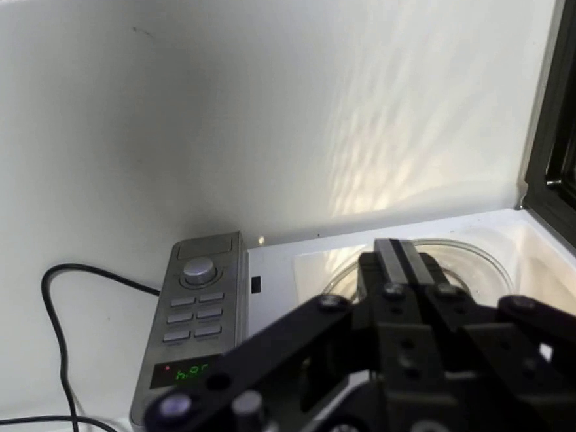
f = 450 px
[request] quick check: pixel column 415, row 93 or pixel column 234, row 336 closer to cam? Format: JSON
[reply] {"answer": "pixel column 234, row 336"}
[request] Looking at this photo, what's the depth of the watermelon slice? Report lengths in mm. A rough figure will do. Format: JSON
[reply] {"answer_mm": null}
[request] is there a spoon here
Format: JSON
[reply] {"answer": false}
